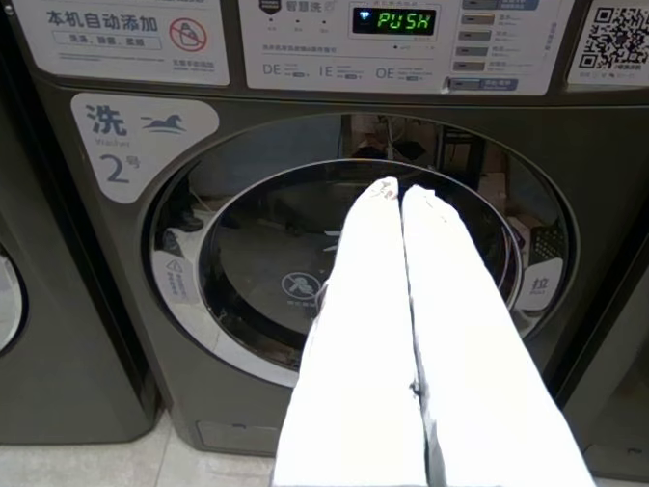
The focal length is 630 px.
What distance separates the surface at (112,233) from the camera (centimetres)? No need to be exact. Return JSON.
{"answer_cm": 78}
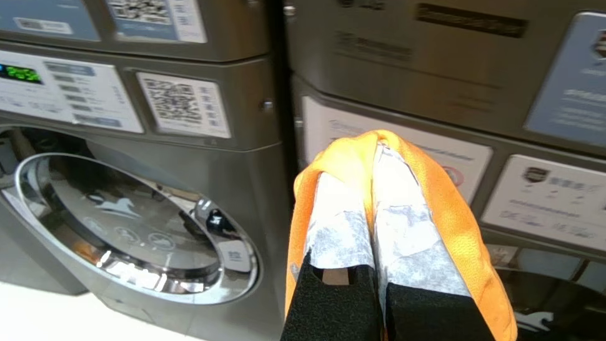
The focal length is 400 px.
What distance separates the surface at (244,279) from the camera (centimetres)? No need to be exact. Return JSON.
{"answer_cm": 83}
